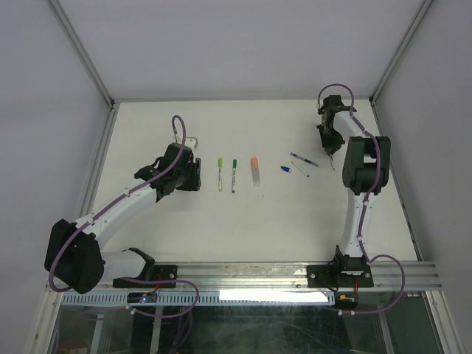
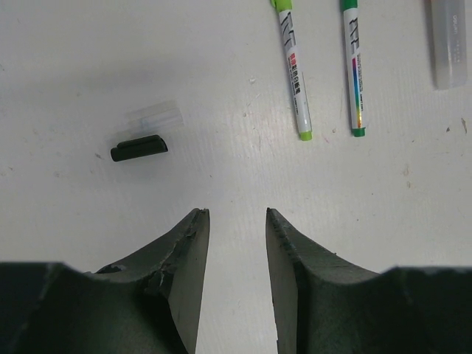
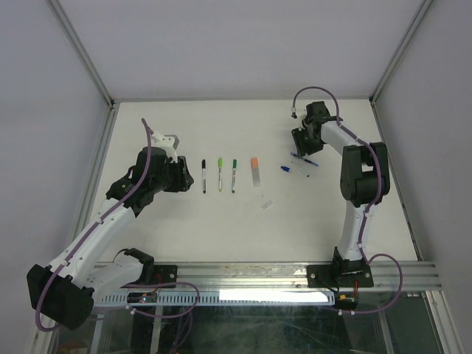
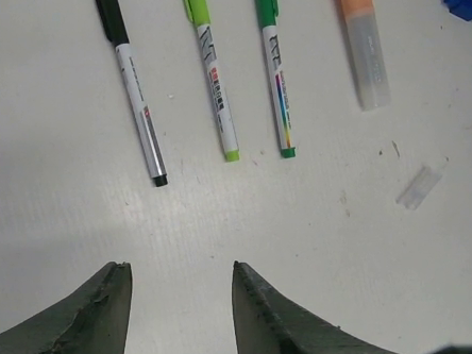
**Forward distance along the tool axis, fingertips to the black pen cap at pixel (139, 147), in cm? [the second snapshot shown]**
7.6 cm.

